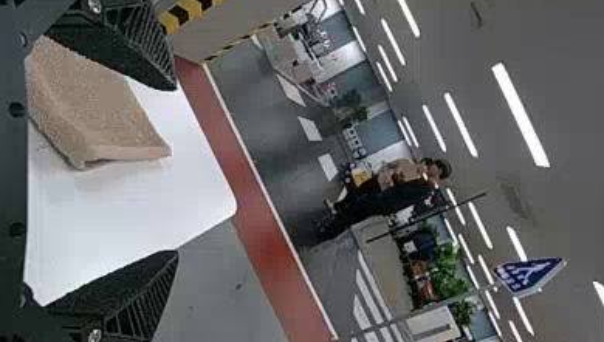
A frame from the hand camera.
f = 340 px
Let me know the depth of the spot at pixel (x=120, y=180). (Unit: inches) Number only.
14.7
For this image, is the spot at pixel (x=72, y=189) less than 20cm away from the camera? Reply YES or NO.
NO
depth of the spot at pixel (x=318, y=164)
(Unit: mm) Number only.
6727
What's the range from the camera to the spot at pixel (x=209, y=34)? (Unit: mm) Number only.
2642
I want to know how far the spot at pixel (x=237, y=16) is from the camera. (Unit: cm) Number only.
254.8
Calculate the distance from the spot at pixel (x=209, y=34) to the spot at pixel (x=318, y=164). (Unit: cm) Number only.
432.4
